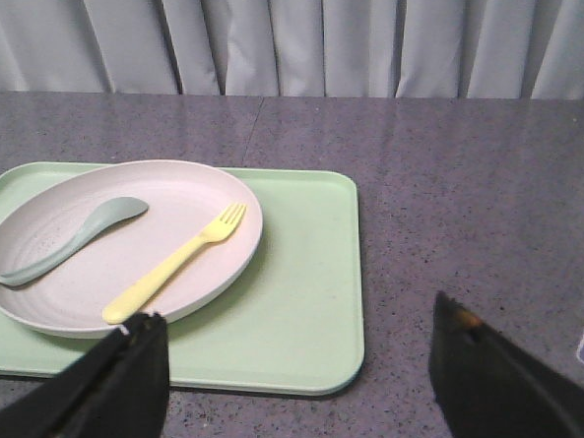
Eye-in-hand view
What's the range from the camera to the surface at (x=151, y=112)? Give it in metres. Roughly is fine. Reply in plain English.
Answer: 0.69 m from the camera.
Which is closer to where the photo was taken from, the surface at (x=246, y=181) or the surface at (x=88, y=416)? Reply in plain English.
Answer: The closer one is the surface at (x=88, y=416).
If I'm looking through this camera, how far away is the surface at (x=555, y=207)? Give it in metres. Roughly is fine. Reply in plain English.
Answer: 0.48 m from the camera.
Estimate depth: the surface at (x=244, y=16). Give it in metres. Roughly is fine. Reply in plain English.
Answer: 0.67 m.
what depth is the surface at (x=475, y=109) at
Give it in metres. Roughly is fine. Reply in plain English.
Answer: Depth: 0.67 m.
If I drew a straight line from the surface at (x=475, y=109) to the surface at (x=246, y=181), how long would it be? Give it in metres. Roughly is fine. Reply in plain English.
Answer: Roughly 0.36 m in a straight line.
